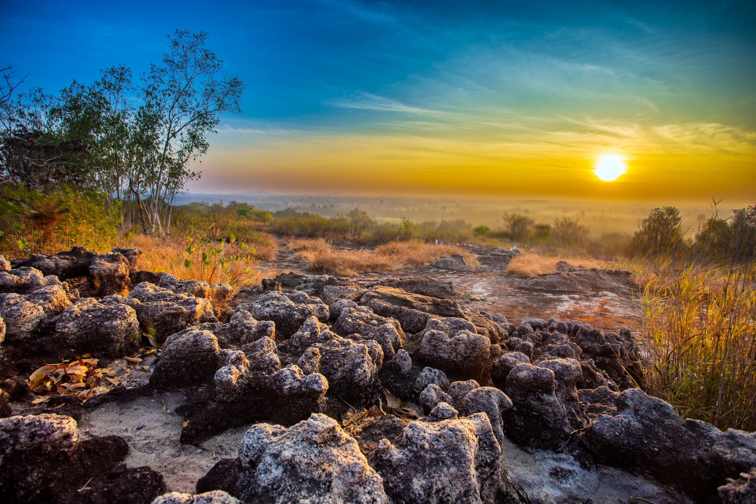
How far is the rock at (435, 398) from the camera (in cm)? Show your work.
Edge pixels: (422, 408), (450, 396)
True size ≈ 20.5 cm
Size in pixels = sqrt((450 - 422)^2 + (408 - 396)^2) = 30 px
Focal length ≈ 340 px
Distance = focal length * true size / size in pixels = 340 * 20.5 / 30 = 232.3 cm
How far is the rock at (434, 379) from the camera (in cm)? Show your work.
Edge pixels: (414, 382), (450, 383)
True size ≈ 27.2 cm
Size in pixels = sqrt((450 - 414)^2 + (383 - 382)^2) = 36 px
Distance = focal length * true size / size in pixels = 340 * 27.2 / 36 = 256.9 cm
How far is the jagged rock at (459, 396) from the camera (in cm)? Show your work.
Edge pixels: (474, 379), (459, 413)
True size ≈ 25.9 cm
Size in pixels = sqrt((474 - 459)^2 + (413 - 379)^2) = 37 px
Distance = focal length * true size / size in pixels = 340 * 25.9 / 37 = 238.0 cm
